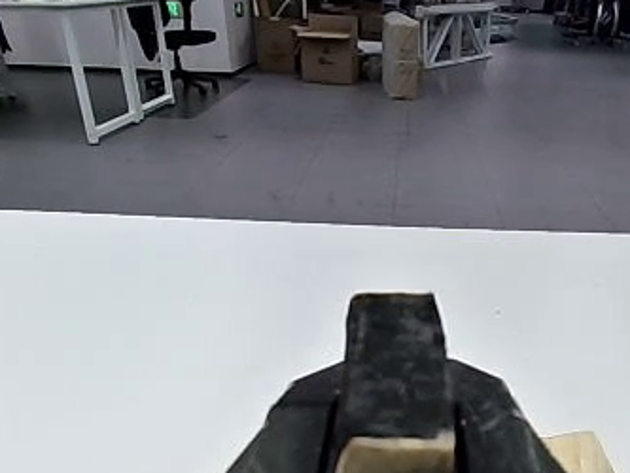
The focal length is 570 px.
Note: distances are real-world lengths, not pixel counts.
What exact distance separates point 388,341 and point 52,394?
225 millimetres

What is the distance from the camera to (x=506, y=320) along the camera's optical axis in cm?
28.5

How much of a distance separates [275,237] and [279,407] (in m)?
0.312

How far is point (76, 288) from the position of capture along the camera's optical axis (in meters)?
0.341

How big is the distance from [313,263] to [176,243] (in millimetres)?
89

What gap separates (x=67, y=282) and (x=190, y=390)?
0.129 m

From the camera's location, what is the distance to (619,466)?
0.626ft

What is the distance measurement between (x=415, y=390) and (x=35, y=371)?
25.2cm

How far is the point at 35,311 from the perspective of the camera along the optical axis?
0.321 metres

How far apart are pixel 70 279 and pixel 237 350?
4.89 inches

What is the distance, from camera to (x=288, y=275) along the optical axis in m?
0.341

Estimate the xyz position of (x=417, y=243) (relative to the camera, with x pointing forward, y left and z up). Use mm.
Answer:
(370, -66, -4)

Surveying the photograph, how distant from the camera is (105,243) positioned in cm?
38.7

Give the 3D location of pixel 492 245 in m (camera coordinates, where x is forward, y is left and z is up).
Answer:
(0.366, -0.115, -0.004)

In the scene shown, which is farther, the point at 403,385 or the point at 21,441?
the point at 21,441

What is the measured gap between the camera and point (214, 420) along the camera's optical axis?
9.21 inches

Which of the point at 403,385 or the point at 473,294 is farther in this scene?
the point at 473,294

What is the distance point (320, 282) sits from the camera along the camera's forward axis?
0.330 m

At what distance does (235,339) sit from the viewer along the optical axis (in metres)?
0.286

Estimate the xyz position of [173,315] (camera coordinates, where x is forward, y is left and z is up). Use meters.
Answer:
(0.310, 0.072, -0.042)
